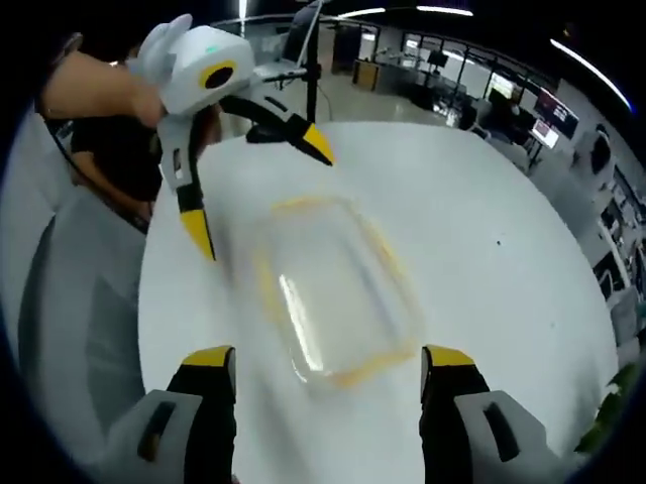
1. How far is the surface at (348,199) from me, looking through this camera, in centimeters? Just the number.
33.7
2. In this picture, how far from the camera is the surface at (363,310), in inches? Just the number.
9.0
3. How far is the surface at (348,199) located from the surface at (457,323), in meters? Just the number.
0.246
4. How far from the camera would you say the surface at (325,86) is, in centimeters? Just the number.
340.2
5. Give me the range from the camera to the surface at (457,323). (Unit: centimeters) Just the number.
21.9
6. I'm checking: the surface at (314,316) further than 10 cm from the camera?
yes
